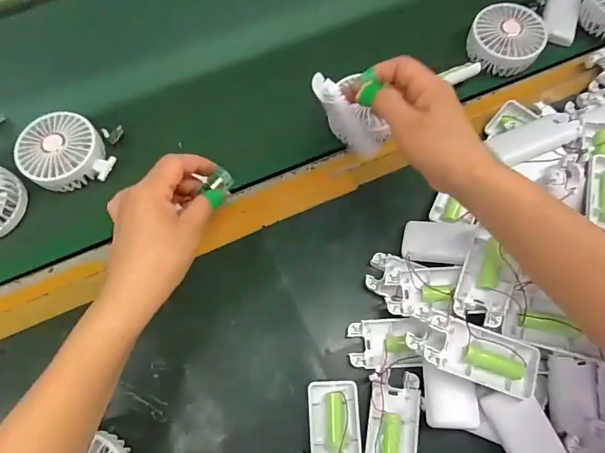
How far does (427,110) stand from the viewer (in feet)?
1.086

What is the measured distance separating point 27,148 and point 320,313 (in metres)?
0.365

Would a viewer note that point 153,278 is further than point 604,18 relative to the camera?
No

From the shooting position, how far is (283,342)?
0.430 m

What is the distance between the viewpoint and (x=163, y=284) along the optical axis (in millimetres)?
314

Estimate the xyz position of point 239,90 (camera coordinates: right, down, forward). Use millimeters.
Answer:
(-81, -175, 551)

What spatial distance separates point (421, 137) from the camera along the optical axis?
0.334 m

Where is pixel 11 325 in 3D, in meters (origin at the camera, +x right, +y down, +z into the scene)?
(-0.293, 0.099, 0.434)

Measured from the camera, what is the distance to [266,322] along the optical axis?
1.435 feet

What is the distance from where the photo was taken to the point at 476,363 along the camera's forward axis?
1.189ft

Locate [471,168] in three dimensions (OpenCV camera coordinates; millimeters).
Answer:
(124, -43, 317)

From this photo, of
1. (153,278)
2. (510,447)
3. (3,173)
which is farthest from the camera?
(3,173)

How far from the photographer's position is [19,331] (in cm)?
43.3

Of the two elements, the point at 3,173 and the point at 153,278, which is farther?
the point at 3,173

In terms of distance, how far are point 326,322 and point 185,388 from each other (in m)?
0.152

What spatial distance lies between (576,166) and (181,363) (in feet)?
1.397

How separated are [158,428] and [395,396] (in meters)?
0.225

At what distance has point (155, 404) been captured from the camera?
41.4 centimetres

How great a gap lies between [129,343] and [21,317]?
20.9cm

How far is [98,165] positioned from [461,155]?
38.1 cm

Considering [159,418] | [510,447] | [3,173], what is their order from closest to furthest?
[510,447], [159,418], [3,173]

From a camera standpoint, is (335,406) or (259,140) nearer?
(335,406)

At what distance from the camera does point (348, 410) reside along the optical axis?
0.398 meters
